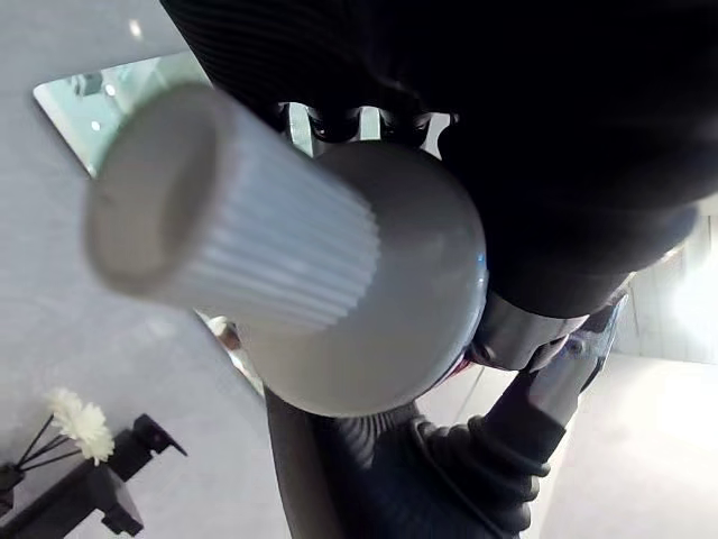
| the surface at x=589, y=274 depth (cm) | 6.9 |
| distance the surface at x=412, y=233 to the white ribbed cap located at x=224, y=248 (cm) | 3.5 |
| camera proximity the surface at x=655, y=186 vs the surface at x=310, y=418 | surface at x=655, y=186 |
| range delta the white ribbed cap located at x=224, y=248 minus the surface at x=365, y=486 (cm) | -7.2 |
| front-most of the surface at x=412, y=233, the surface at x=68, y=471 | surface at x=412, y=233 |
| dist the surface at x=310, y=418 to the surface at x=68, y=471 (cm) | 39.1 |
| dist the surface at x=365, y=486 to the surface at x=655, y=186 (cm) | 12.2 |
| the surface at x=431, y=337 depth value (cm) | 6.9 |
